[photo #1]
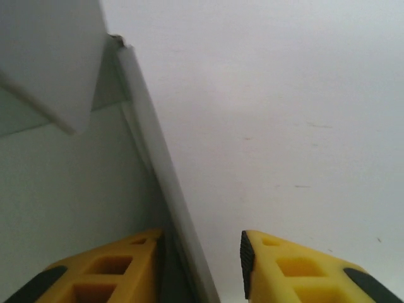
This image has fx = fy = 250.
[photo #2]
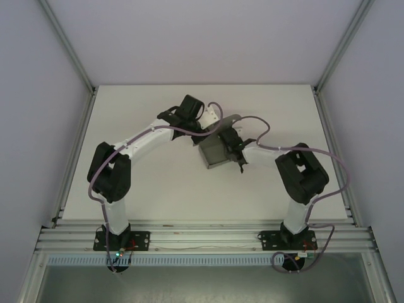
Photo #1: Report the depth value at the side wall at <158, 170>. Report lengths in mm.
~112 millimetres
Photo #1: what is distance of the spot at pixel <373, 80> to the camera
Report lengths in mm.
~137 millimetres
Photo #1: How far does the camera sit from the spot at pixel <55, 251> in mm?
~102 millimetres
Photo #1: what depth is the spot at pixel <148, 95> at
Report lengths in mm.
~117 millimetres
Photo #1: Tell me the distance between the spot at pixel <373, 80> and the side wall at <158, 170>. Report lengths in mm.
~128 millimetres
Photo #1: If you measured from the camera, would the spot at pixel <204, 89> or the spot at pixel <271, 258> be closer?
the spot at pixel <271, 258>
